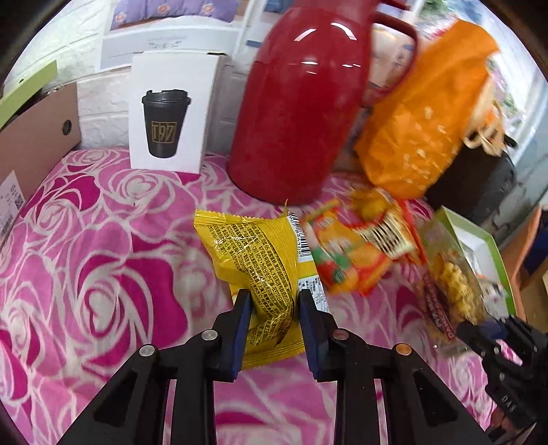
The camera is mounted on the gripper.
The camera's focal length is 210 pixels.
[request] I need to know which of the yellow snack bag seen at (255, 260) and the red-and-yellow packet seen at (387, 226) is farther from the camera.
A. the red-and-yellow packet
B. the yellow snack bag
[reply] A.
[request] Which is nearer to us in this shot, the surface at (216, 378) or the white cup box seen at (168, 113)?
A. the white cup box seen at (168, 113)
B. the surface at (216, 378)
[reply] B.
[request] Tell me the distance from the camera to the orange snack bag seen at (343, 257).
A. 9.5 cm
B. 18.4 cm
[reply] B.
[request] What distance is the red thermos jug seen at (295, 116) from the camera at?
A. 10.1 cm
B. 3.1 cm
C. 5.6 cm
D. 18.1 cm
[reply] D.
[request] whether the surface at (147, 254) is farther from the viewer than the surface at (245, 159)
A. No
B. Yes
[reply] A.
